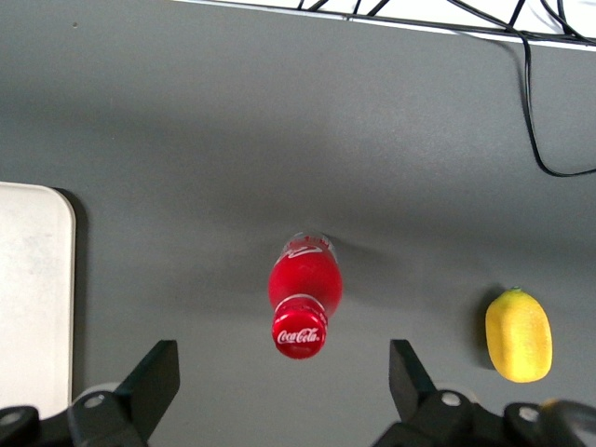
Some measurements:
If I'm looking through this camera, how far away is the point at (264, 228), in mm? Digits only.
355
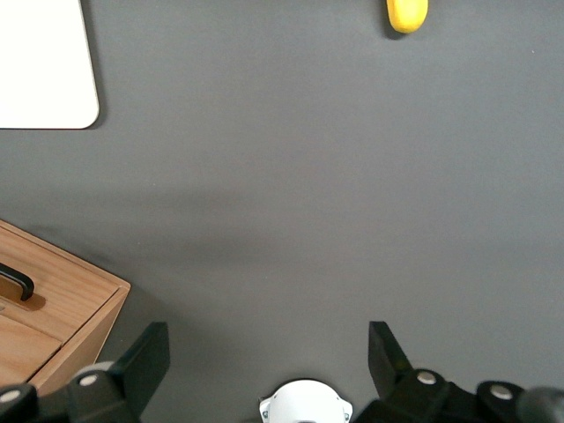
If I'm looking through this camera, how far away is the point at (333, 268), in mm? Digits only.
593
